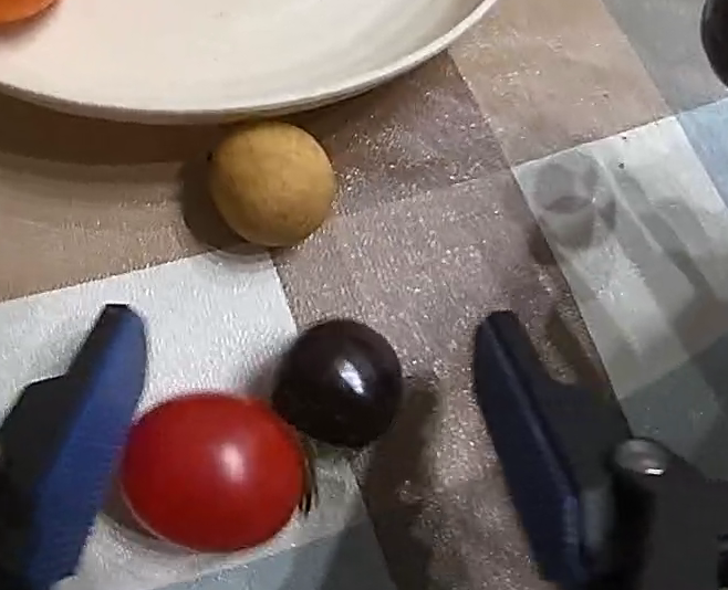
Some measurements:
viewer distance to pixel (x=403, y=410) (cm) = 14.5
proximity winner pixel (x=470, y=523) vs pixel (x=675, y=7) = pixel (x=470, y=523)
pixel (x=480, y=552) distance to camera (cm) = 13.9
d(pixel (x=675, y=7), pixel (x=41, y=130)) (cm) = 21.0
